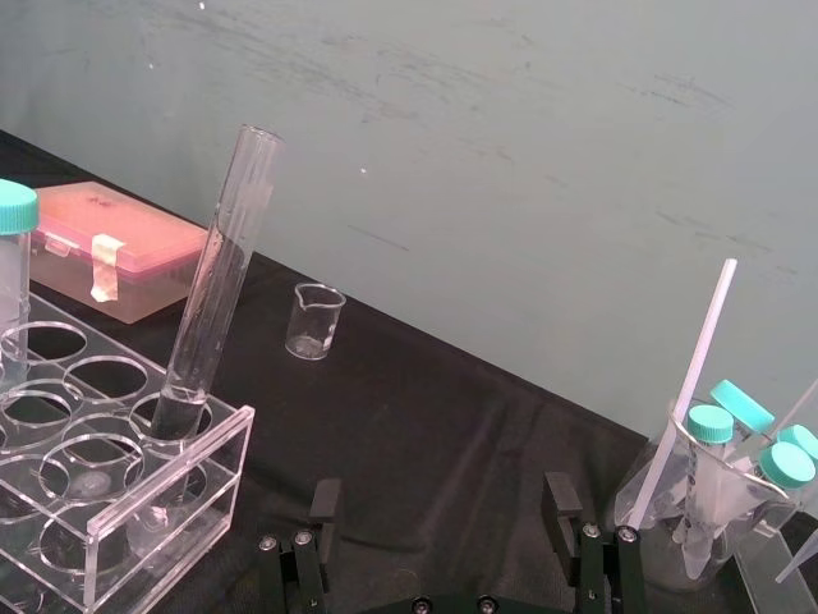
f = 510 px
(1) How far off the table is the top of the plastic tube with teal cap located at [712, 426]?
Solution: about 0.113 metres
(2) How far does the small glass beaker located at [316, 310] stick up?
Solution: about 0.051 metres
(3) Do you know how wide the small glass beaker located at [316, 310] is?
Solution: about 0.035 metres
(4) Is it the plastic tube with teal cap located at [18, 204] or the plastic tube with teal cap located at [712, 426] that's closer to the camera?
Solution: the plastic tube with teal cap located at [18, 204]
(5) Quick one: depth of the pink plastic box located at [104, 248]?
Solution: about 0.335 metres
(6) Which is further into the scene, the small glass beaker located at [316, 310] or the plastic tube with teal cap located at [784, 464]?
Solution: the small glass beaker
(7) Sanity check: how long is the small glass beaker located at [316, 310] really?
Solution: about 0.060 metres
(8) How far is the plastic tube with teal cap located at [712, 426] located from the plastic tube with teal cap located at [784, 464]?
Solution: about 0.046 metres
